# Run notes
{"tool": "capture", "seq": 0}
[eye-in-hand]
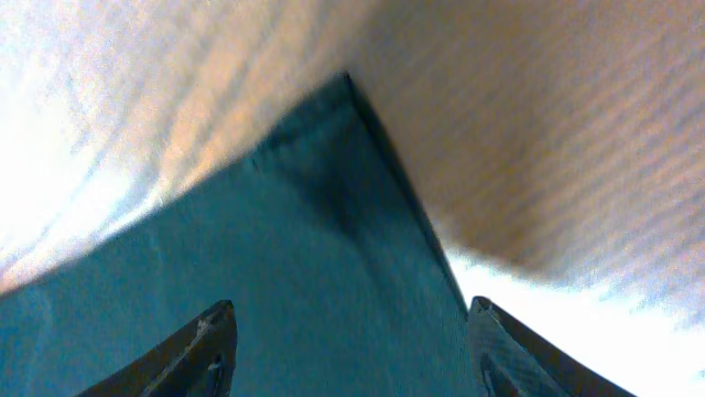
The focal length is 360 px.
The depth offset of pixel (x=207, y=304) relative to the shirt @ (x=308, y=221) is 1.1in.
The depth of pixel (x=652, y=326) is 4.2in.
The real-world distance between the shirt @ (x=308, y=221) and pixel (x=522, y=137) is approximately 3.4in.
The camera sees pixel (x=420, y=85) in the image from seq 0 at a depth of 5.0in.
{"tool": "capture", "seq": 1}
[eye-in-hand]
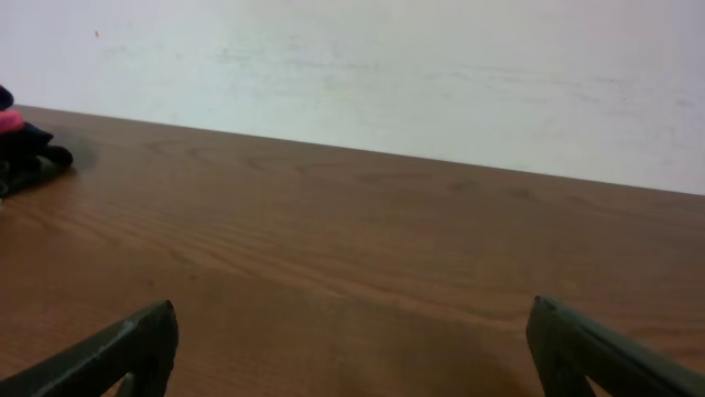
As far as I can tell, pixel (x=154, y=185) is 19.7in from the camera.
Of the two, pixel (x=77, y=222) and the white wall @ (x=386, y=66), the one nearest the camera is pixel (x=77, y=222).
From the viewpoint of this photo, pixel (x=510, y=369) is 10.7in away.
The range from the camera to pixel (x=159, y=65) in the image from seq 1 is 26.2in.
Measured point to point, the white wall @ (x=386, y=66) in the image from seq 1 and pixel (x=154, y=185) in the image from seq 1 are 15.1in apart.
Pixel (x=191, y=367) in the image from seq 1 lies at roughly 10.5in from the camera.
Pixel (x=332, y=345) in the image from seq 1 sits 11.3in from the camera.
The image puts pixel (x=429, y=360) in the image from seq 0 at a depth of 5.3in.
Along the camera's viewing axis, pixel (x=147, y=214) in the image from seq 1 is 17.3in out.
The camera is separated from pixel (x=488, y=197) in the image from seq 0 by 4.8in.
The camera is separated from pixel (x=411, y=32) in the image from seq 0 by 4.9in.
